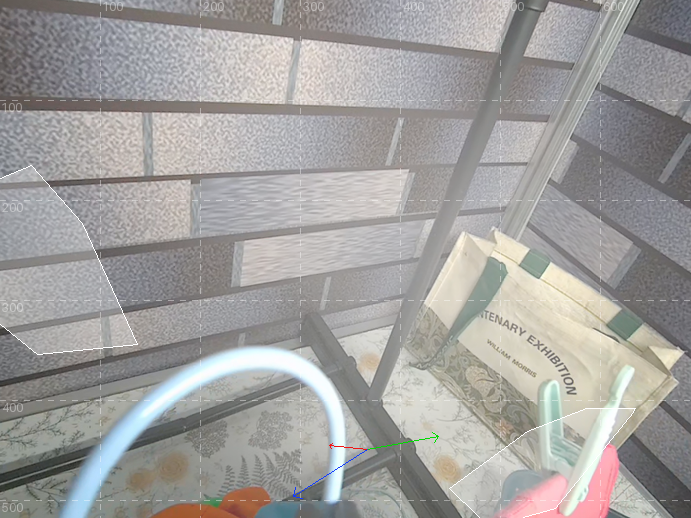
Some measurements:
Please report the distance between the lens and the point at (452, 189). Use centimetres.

49.4

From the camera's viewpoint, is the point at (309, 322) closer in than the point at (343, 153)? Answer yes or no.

no

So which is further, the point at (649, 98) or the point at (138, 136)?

point at (649, 98)

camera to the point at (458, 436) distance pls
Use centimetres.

71.9

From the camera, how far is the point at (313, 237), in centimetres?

72.0

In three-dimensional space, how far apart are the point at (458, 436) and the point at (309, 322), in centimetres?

29.7

